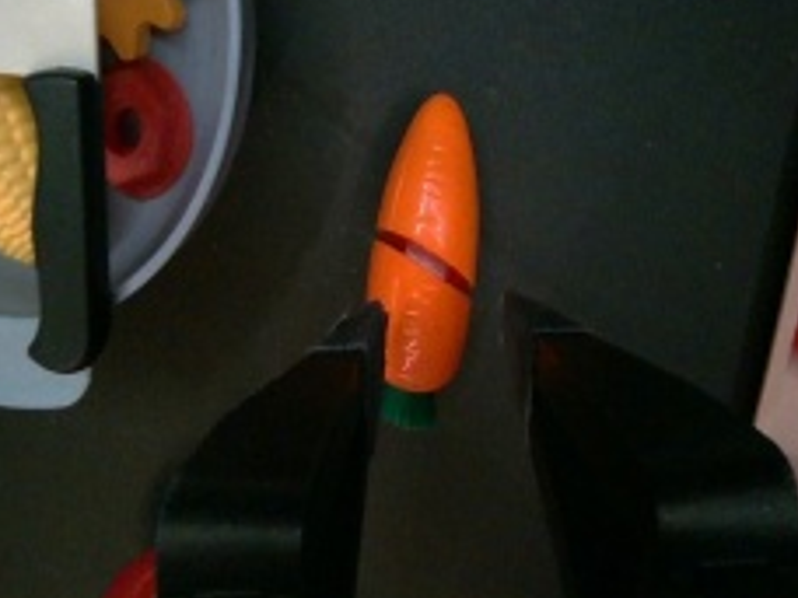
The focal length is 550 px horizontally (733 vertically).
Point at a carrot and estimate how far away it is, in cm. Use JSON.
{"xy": [425, 260], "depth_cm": 16.2}
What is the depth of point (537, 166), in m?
0.188
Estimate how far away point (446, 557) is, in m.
0.214
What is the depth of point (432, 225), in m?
0.161
